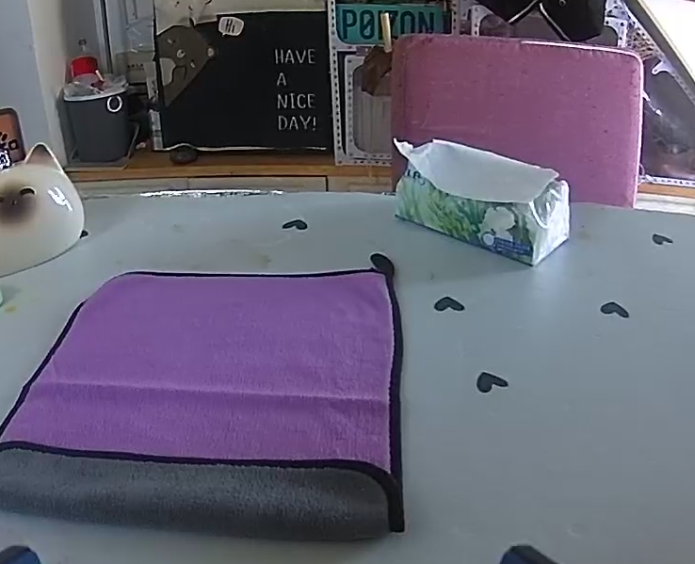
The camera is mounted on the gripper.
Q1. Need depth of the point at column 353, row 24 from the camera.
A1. Close to 2.08 m.

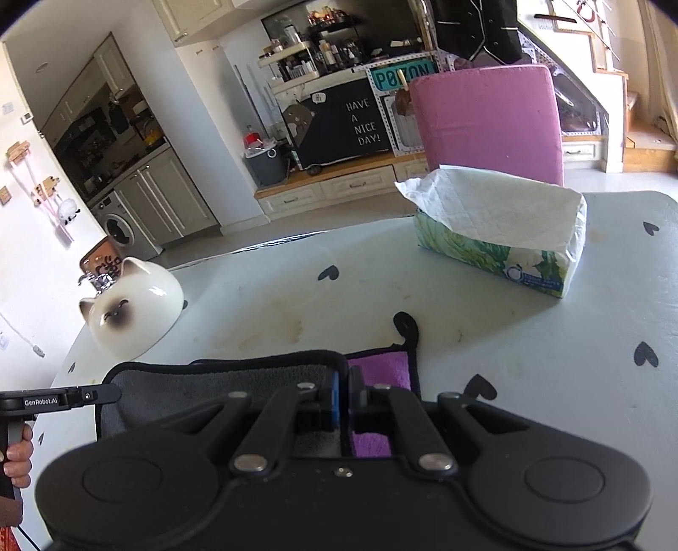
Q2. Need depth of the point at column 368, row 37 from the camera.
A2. Close to 1.46 m.

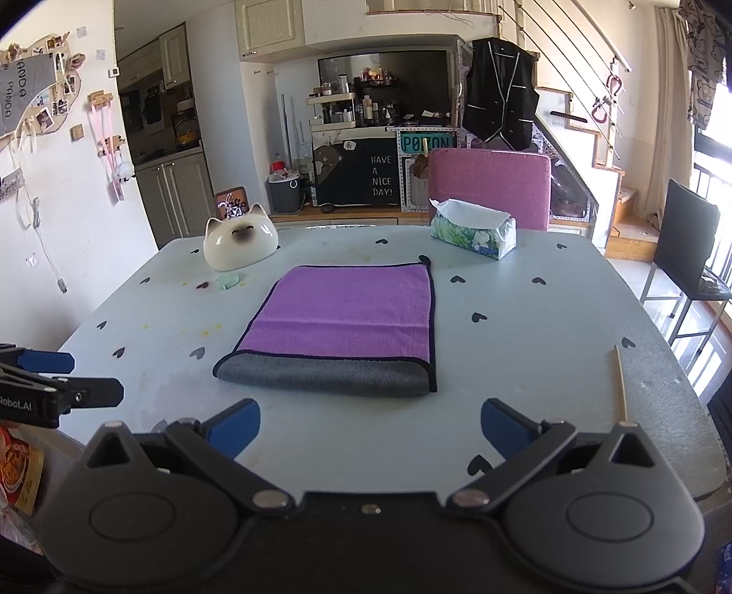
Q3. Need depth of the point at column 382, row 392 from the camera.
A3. Close to 0.40 m.

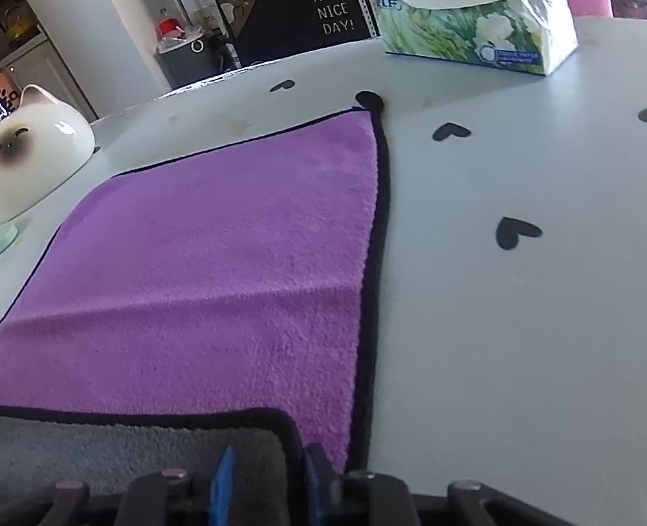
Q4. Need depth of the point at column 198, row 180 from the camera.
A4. Close to 0.36 m.

